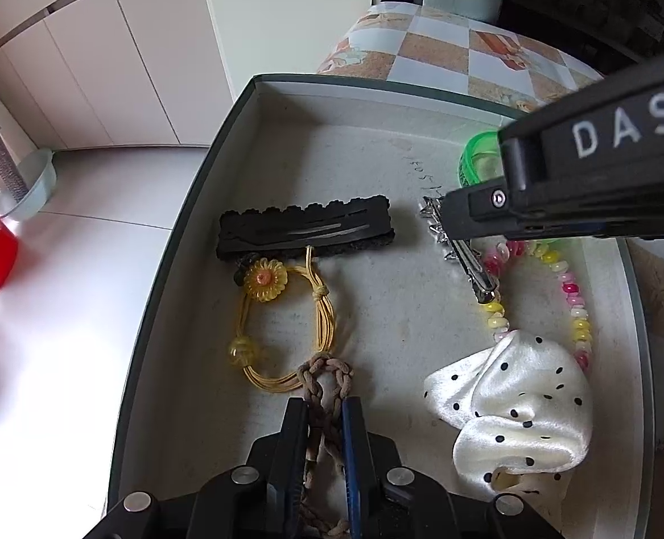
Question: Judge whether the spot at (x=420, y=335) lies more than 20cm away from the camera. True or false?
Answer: false

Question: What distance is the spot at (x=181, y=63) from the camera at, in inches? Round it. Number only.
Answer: 26

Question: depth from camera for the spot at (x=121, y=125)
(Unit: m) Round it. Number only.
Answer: 0.87

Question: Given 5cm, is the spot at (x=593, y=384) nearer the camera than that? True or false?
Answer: false

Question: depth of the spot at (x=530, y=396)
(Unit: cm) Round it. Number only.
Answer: 9

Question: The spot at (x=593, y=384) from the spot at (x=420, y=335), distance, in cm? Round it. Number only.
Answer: 9

